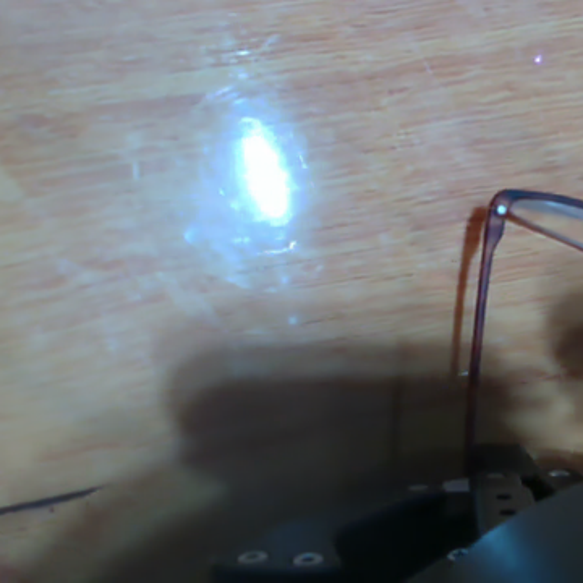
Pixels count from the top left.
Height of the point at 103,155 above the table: 0 mm
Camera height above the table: 213 mm
